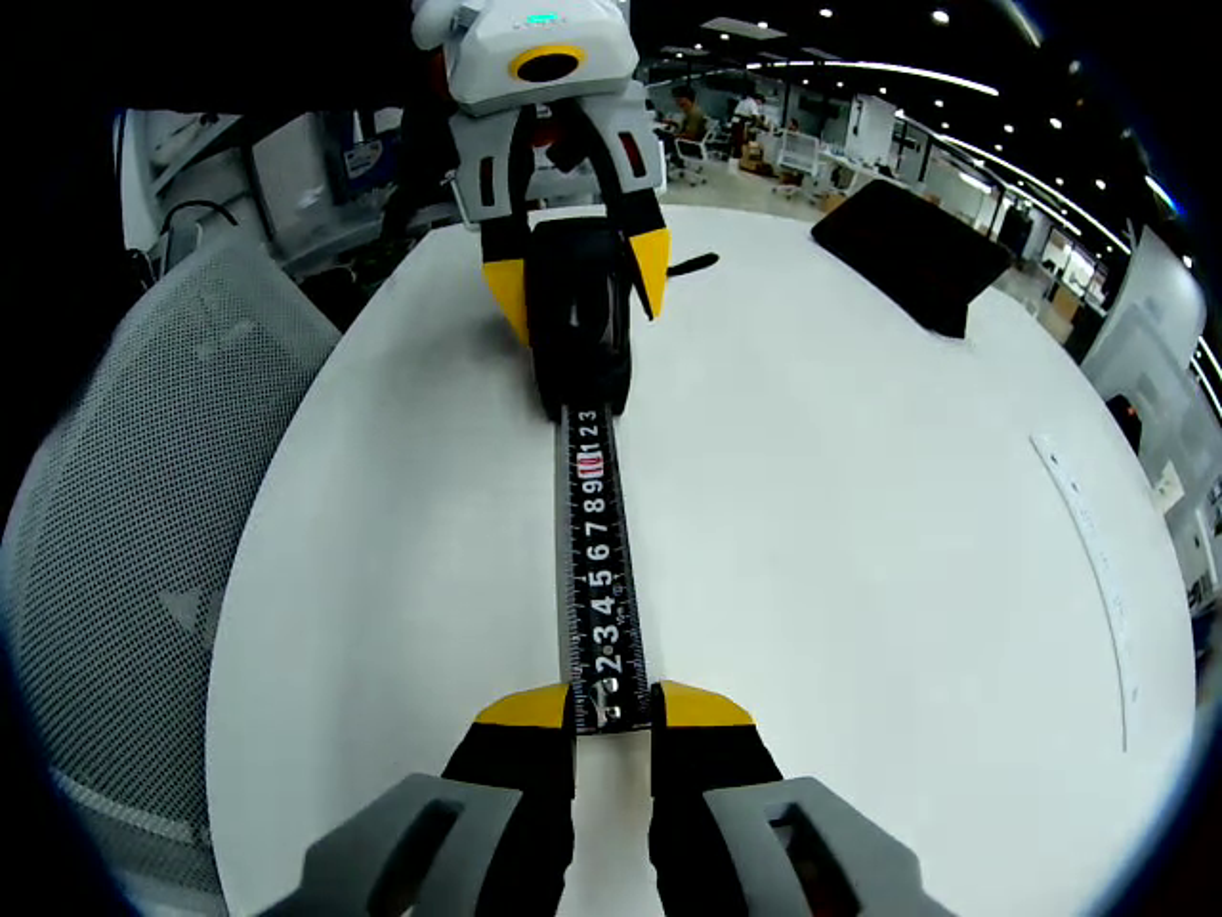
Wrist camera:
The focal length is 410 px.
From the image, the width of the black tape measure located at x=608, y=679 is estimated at 2.5 centimetres.
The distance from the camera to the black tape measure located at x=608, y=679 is 11.7 centimetres.
